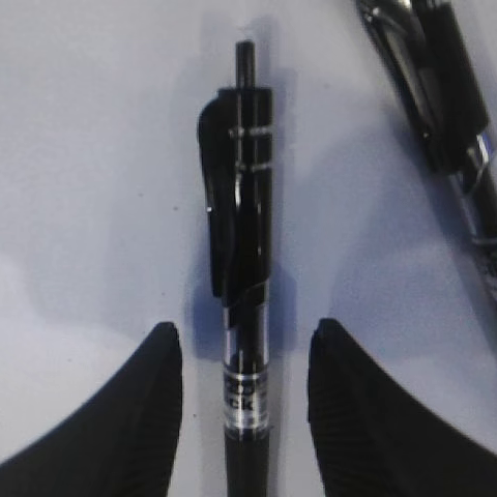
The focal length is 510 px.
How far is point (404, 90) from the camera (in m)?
0.10
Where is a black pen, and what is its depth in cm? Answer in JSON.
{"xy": [243, 249], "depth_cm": 11.2}
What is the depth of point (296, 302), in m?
0.13
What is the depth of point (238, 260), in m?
0.11
